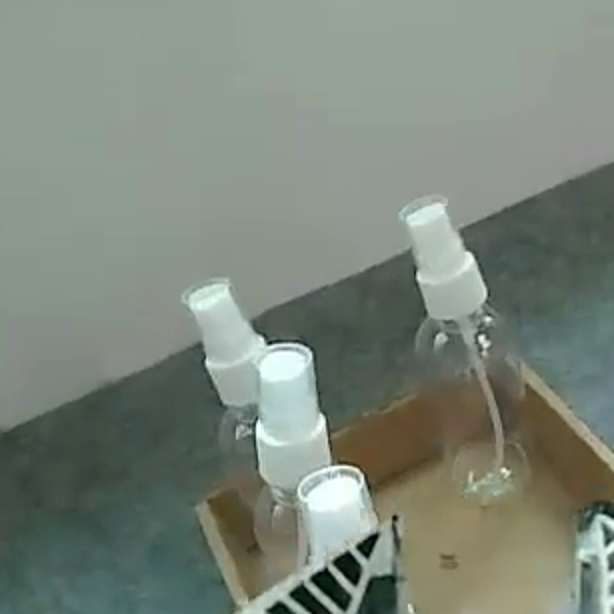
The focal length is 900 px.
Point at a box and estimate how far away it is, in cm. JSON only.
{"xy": [489, 571], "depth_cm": 37.0}
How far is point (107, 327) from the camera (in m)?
0.48
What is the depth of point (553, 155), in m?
0.55
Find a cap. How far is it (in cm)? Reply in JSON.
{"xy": [449, 277], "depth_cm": 31.6}
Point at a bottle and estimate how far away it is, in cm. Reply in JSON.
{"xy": [471, 367], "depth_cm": 34.5}
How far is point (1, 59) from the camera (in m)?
0.39
